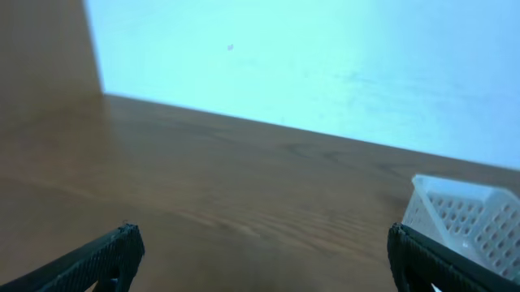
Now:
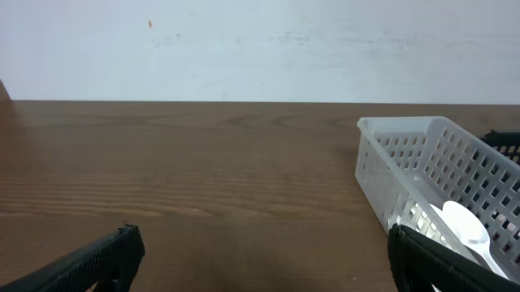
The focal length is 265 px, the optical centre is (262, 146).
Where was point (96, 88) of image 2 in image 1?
[171, 94]
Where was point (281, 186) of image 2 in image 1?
[326, 222]
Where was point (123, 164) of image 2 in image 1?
[186, 170]
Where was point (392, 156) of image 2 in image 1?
[442, 217]
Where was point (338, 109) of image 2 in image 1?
[391, 153]
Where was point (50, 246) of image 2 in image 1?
hidden
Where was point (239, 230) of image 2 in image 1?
[282, 257]
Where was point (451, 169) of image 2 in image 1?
[507, 247]
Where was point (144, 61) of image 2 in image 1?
[217, 78]
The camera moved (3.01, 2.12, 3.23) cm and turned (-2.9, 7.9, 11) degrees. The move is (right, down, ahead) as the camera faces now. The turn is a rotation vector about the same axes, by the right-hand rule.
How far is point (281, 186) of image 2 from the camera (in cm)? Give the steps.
In image 1: (326, 222)
Lens distortion: small
Corrected for the turn = (326, 222) rotated by (2.9, -7.9, -11) degrees = (299, 196)
Shift in x = 299 - 281 = 18 px
Pixels from centre = 299 - 262 = 37 px
Depth = (focal length * move right - pixels from centre * move ahead) / shift = (265 * 3.01 - 37 * 3.23) / 18 = (797.65 - 119.51) / 18 = 678.14 / 18 = 37.7 cm
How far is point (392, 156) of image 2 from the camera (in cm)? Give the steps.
In image 1: (442, 217)
Lens distortion: small
Corrected for the turn = (442, 217) rotated by (2.9, -7.9, -11) degrees = (400, 169)
Shift in y = 169 - 156 = 13 px
Pixels from centre = 169 - 146 = 23 px
Depth = (focal length * move down - pixels from centre * move ahead) / shift = (265 * 2.12 - 23 * 3.23) / 13 = (561.8 - 74.29) / 13 = 487.51 / 13 = 37.5 cm
